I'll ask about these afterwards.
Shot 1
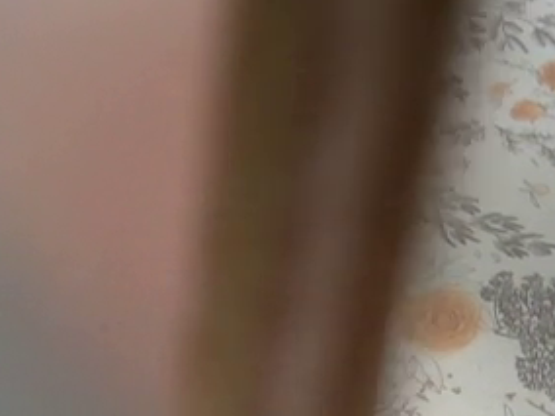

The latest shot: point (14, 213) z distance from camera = 76 mm.
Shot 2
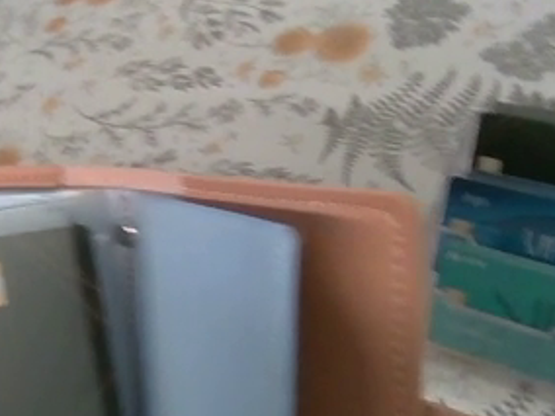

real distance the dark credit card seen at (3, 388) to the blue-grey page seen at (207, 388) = 53 mm.
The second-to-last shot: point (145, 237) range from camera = 77 mm.
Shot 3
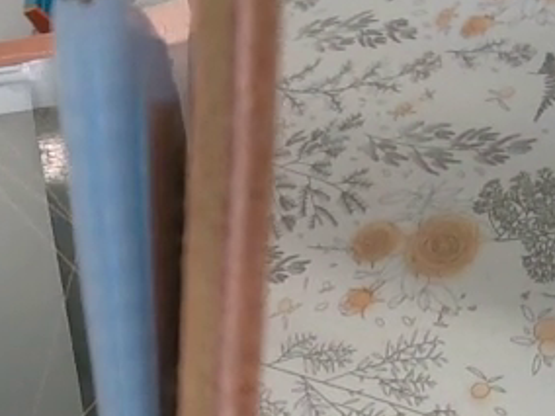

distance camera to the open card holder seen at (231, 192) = 48 mm.
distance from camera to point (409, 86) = 516 mm.
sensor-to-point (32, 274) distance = 109 mm.
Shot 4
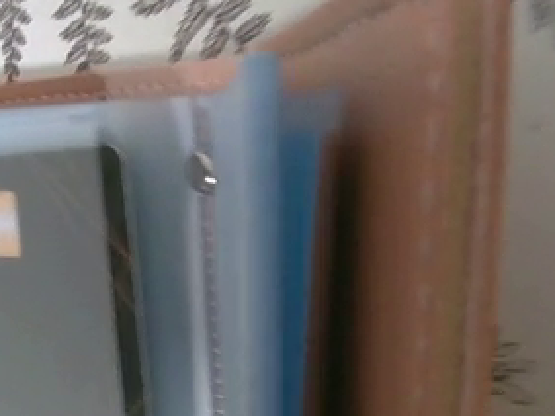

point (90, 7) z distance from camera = 128 mm.
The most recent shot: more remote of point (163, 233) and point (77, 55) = Point (77, 55).
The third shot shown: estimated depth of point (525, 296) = 390 mm.
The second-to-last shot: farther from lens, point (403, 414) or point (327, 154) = Point (327, 154).
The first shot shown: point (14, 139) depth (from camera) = 72 mm.
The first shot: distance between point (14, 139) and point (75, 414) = 33 mm.
